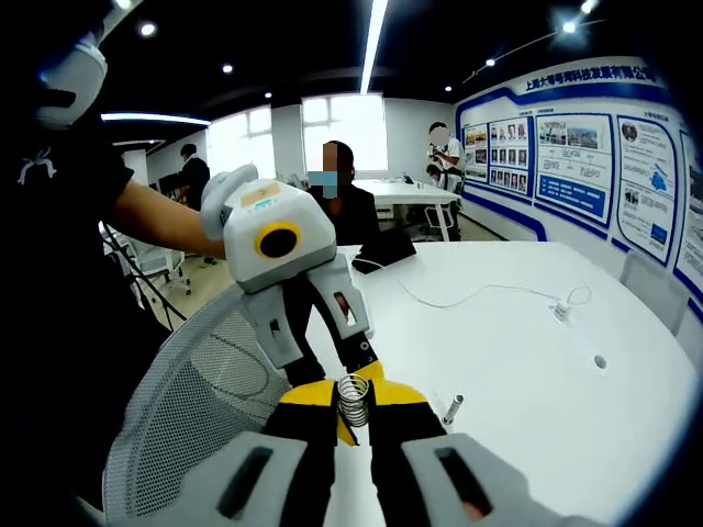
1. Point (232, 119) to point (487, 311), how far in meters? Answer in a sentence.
It's about 5.74 m.
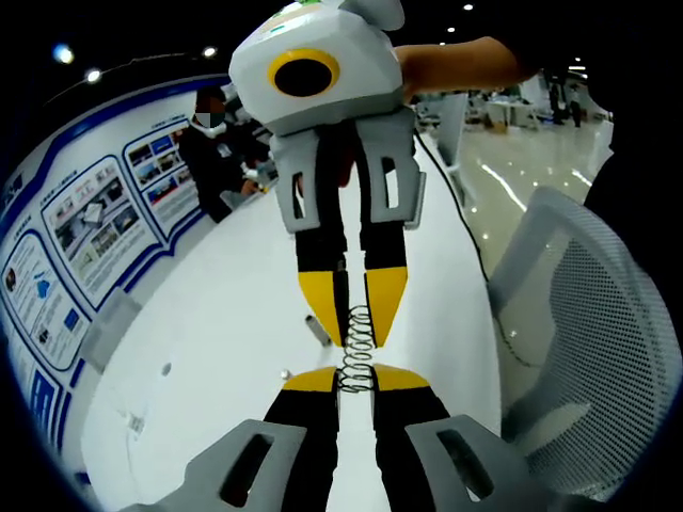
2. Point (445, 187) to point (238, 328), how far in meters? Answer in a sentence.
It's about 0.61 m.
